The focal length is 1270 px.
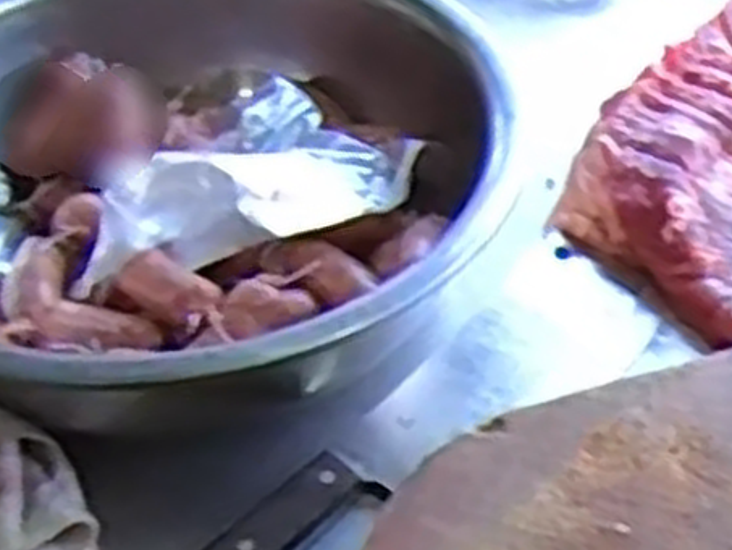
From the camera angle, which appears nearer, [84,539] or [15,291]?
[84,539]

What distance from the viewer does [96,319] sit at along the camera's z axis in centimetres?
69.6

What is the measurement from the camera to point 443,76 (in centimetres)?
77.9

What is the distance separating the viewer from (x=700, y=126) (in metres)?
0.80

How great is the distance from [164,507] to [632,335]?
0.913ft

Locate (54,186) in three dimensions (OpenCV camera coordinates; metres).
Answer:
(-0.189, -0.056, 0.817)

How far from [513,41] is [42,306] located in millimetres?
476

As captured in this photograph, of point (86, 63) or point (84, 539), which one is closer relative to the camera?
point (84, 539)

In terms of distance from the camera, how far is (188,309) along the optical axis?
68.1cm

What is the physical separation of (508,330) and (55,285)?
253 millimetres

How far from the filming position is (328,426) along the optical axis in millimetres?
682

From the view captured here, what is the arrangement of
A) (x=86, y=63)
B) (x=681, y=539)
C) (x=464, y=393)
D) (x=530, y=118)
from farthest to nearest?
(x=530, y=118), (x=86, y=63), (x=464, y=393), (x=681, y=539)

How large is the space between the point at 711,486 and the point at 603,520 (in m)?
0.05

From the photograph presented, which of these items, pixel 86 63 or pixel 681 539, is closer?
pixel 681 539

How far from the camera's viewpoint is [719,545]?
53.0cm

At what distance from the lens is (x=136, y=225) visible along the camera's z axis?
2.253 feet

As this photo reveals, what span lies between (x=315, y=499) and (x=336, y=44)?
0.29 meters

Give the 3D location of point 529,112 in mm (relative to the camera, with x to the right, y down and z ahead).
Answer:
(132, -131, 1015)

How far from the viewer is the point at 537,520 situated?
1.789 feet

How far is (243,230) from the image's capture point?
0.63 m

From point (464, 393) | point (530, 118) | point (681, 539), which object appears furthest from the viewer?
point (530, 118)

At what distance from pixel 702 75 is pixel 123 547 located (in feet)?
1.56

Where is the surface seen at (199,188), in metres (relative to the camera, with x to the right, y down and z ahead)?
(-0.080, -0.043, 0.639)
